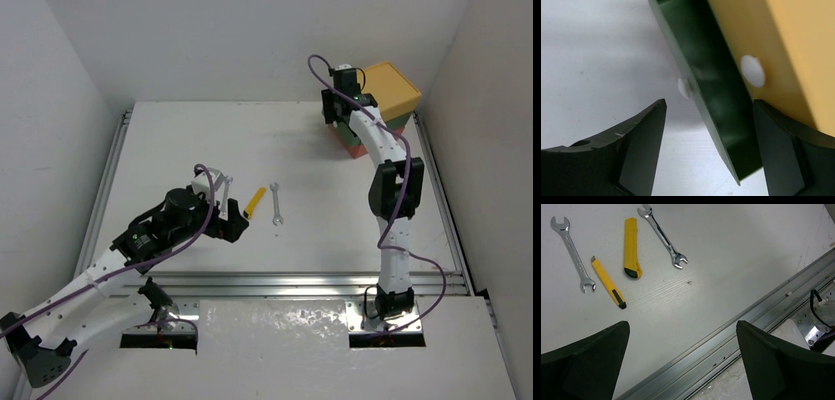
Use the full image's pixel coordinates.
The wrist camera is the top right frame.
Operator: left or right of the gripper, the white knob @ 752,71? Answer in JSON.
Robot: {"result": "right"}
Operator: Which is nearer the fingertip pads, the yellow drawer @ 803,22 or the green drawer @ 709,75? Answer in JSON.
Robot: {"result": "yellow drawer"}
